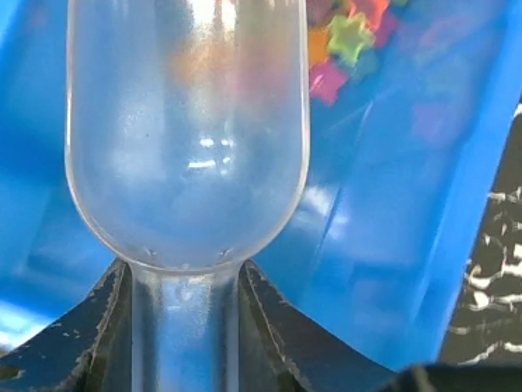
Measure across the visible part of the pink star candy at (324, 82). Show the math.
Physical size ≈ 1.7 cm
Edge pixels: (316, 97), (334, 65)
Apparent size = √((334 − 316)² + (97 − 65)²) = 37 px
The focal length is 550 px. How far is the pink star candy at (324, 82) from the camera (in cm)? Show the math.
Distance from the camera = focal length × physical size ÷ apparent size = 550 × 1.7 ÷ 37 = 25.3 cm
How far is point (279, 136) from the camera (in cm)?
12.5
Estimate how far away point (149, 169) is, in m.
0.120
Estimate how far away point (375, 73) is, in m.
0.259
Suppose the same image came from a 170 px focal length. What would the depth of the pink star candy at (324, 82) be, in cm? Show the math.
Distance from the camera = focal length × physical size ÷ apparent size = 170 × 1.7 ÷ 37 = 7.8 cm
